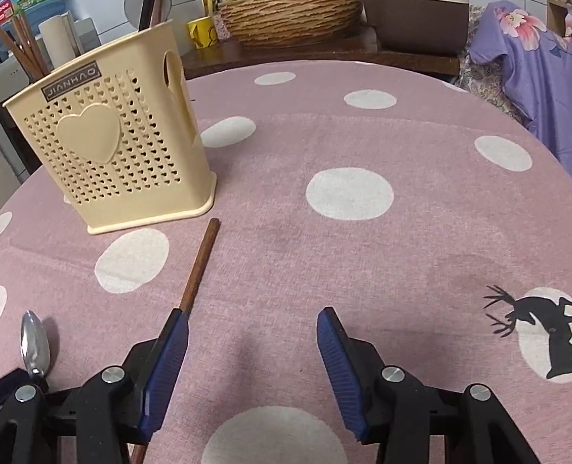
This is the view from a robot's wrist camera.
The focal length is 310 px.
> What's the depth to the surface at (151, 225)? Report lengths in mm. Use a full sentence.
The surface at (151, 225) is at a depth of 255 mm.
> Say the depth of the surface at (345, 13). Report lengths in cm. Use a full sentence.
The z-distance from the camera to the surface at (345, 13) is 59.4 cm.
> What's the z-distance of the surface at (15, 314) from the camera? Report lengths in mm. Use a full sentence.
Along the camera's viewing axis, the surface at (15, 314) is 199 mm out.
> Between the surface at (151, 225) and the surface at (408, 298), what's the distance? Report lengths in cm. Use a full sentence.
The 3D distance between the surface at (151, 225) and the surface at (408, 298) comes to 21.3 cm.
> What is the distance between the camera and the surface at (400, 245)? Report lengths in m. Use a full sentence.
The estimated depth of the surface at (400, 245) from the camera is 0.203 m.
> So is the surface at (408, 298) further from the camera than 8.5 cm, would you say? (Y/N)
Y
